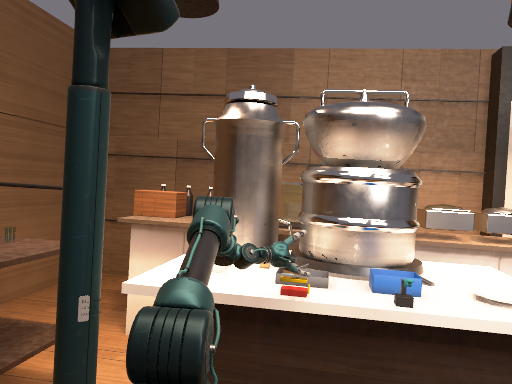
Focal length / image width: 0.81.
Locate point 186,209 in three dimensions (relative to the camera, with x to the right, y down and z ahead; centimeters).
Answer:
(-64.0, 16.1, 385.7)

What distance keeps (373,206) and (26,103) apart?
370.7 cm

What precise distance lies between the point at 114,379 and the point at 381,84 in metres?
4.079

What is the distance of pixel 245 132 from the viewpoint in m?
2.253

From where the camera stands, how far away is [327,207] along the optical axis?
203.2 centimetres

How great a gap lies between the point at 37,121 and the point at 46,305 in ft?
6.105

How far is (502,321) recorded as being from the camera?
1402 mm

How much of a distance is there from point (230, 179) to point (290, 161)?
9.439 ft

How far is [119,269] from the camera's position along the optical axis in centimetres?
545.5

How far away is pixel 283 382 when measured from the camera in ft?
5.422

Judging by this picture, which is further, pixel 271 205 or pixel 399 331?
pixel 271 205

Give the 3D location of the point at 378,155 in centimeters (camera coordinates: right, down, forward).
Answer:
(59.0, -17.6, 201.9)

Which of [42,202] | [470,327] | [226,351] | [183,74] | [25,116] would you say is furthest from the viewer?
[183,74]

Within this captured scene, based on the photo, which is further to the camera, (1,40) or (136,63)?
(136,63)

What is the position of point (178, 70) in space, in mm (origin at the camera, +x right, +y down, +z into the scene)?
(-982, -1539, 5309)

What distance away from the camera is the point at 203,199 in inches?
43.10

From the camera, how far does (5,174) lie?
12.936 feet

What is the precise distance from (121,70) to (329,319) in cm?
479.0

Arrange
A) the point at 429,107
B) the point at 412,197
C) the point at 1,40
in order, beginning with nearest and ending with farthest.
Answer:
1. the point at 412,197
2. the point at 1,40
3. the point at 429,107

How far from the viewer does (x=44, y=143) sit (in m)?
4.458

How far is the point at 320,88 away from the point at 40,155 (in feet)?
10.550

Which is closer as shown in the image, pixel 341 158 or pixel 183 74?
pixel 341 158

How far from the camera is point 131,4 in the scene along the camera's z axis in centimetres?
54.4
